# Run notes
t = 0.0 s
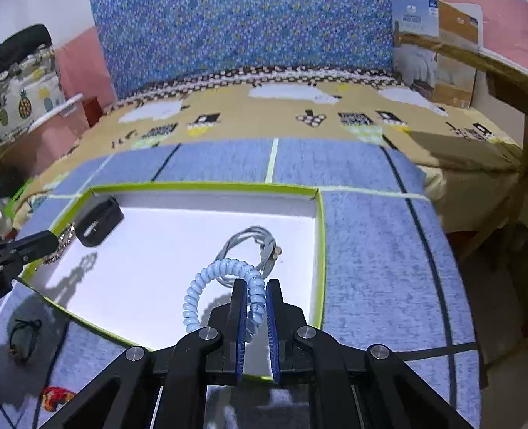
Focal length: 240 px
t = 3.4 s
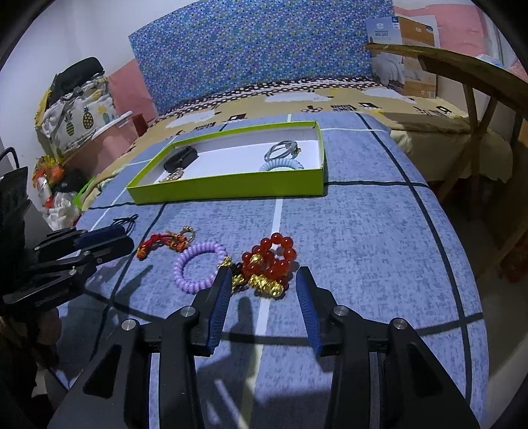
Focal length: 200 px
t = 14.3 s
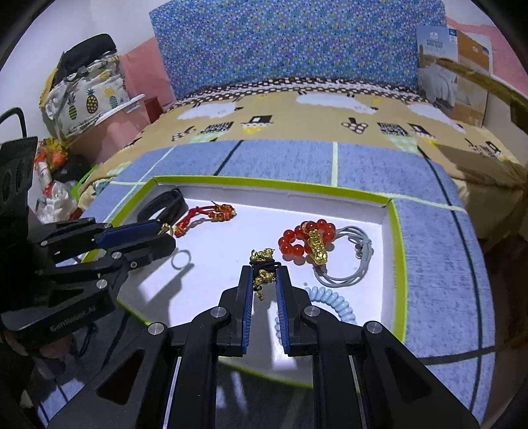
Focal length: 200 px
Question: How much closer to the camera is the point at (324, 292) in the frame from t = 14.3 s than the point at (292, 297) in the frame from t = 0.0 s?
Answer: 0.025 meters.

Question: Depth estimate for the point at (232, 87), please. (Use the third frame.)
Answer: 1.087 meters.

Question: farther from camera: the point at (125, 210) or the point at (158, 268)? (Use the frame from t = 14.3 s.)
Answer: The point at (125, 210).

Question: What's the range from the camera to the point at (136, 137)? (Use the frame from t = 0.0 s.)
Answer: 0.604 meters.

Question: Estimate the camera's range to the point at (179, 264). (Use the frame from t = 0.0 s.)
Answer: 0.188 meters.

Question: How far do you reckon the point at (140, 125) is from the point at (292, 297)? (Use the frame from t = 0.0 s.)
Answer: 0.787 meters.

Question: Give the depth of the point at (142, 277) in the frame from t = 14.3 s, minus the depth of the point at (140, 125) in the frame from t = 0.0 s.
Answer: -0.527 meters.

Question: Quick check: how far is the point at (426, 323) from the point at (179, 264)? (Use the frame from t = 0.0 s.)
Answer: 0.203 meters.

